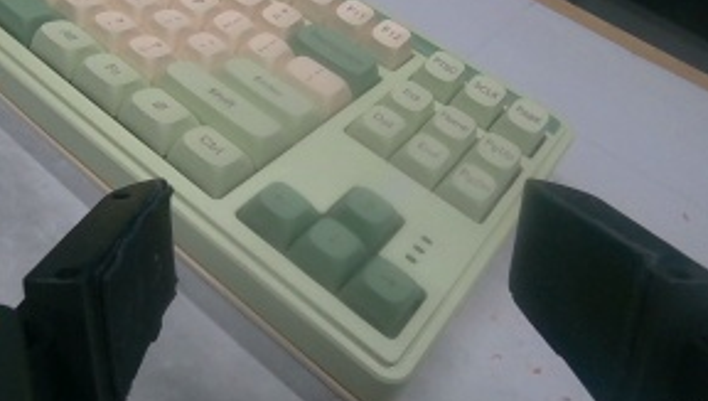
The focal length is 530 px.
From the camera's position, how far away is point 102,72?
0.166 metres

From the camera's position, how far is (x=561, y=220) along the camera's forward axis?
0.090 m

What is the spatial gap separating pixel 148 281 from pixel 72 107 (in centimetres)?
10.9

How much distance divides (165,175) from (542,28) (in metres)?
0.312

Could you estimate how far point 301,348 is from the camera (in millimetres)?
148

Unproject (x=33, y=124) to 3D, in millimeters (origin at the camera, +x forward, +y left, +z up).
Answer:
(173, 111, 27)

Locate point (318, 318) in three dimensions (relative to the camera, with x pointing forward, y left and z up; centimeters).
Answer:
(14.3, 1.0, -3.2)

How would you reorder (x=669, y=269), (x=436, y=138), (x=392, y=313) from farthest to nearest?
(x=436, y=138), (x=392, y=313), (x=669, y=269)

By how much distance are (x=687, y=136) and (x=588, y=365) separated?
30.1 centimetres

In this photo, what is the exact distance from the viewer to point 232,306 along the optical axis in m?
0.157

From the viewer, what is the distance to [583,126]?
0.994 ft

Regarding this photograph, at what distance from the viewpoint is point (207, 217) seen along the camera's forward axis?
152 mm

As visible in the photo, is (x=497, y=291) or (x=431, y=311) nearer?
(x=431, y=311)

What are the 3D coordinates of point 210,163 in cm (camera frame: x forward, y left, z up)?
(15.4, 4.3, 1.1)

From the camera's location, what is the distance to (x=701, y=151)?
1.068 ft

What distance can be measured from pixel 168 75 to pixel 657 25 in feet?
5.245

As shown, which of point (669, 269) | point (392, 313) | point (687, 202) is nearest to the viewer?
point (669, 269)

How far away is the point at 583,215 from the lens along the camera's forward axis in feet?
0.283

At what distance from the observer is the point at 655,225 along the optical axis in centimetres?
26.0

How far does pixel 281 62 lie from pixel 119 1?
0.224ft

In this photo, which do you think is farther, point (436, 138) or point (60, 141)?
point (436, 138)

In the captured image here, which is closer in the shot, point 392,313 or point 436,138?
point 392,313
